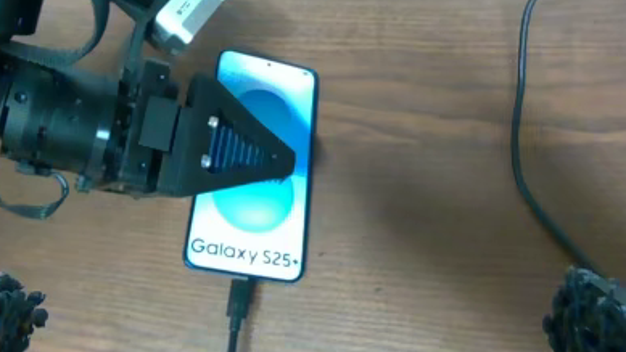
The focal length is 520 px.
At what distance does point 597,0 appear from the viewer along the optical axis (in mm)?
401

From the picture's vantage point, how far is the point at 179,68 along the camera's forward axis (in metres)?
0.41

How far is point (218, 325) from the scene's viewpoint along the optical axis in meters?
0.33

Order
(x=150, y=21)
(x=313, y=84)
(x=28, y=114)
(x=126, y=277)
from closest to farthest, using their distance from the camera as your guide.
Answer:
(x=28, y=114)
(x=150, y=21)
(x=126, y=277)
(x=313, y=84)

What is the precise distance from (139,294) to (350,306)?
0.14 metres

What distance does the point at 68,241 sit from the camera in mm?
360

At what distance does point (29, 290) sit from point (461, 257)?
11.21 inches

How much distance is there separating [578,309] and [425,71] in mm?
316

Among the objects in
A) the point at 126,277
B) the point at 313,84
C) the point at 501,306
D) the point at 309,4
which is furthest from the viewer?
the point at 309,4

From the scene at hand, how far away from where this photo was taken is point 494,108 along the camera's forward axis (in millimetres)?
371

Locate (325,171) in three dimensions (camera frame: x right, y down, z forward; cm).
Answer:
(0.8, -0.4, 36.4)

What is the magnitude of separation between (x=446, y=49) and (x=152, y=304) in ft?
0.91

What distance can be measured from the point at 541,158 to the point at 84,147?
0.28 metres

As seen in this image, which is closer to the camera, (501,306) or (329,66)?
(501,306)

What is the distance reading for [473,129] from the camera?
0.37 metres

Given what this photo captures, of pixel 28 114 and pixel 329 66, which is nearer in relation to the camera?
pixel 28 114

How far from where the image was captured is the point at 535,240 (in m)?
0.33

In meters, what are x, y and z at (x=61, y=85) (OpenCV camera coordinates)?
(-0.118, -0.042, 0.236)

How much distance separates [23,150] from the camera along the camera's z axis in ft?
0.78

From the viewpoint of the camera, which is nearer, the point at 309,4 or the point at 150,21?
the point at 150,21

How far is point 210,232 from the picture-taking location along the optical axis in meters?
0.34

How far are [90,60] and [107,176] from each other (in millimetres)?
213

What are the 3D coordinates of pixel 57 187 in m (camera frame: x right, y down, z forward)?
(-0.190, 0.008, 0.376)
